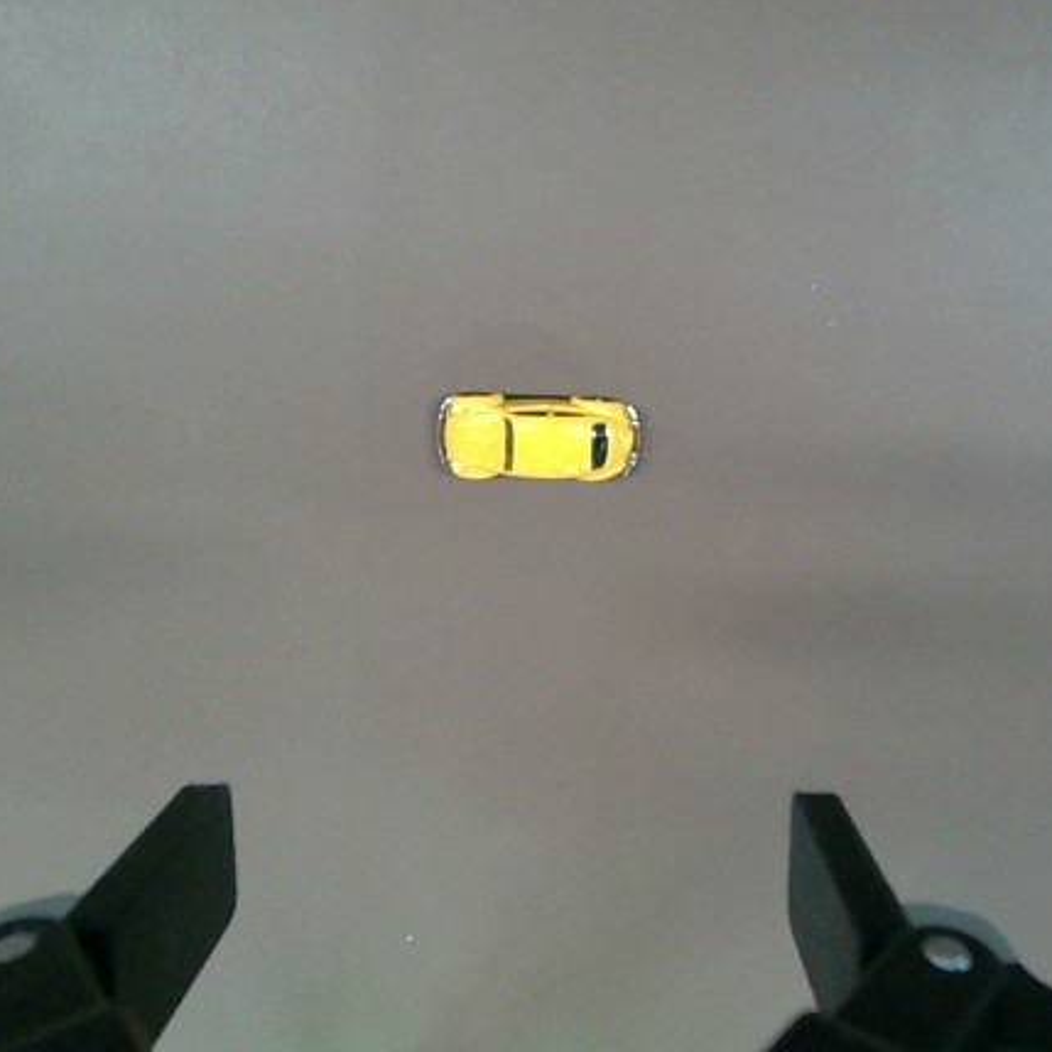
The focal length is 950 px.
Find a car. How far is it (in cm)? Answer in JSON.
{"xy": [535, 440], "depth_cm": 51.0}
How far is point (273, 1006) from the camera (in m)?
0.640
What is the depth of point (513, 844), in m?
0.612
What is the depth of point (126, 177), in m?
0.515
